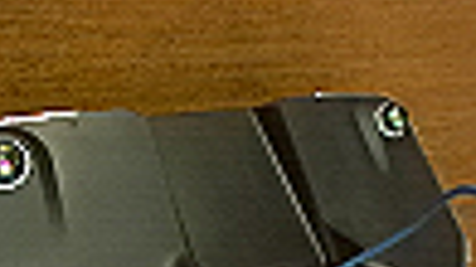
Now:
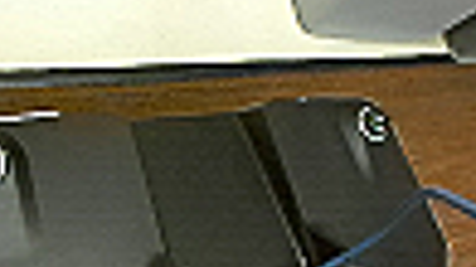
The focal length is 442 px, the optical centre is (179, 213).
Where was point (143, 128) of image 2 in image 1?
[161, 125]
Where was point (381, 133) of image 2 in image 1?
[399, 129]
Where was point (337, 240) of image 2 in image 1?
[356, 237]
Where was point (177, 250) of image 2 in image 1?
[196, 246]
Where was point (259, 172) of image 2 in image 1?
[277, 169]
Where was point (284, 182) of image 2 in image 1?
[303, 182]
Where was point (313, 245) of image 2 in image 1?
[332, 242]
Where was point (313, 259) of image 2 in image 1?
[332, 255]
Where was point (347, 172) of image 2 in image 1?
[365, 168]
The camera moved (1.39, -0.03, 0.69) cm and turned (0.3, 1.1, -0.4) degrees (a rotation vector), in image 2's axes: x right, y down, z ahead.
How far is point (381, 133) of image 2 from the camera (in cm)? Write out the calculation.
Same point in image 1: (399, 129)
Lens distortion: small
With the camera's turn undone = (399, 129) rotated by (-0.3, -1.1, 0.4) degrees = (389, 134)
Parallax in x = 389 - 381 = 8 px, too small to triangulate
Depth ~ 65.1 cm
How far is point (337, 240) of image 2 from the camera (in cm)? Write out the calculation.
Same point in image 1: (356, 237)
Lens distortion: small
With the camera's turn undone = (356, 237) rotated by (-0.3, -1.1, 0.4) degrees = (346, 240)
Parallax in x = 346 - 337 = 9 px, too small to triangulate
Depth ~ 56.1 cm
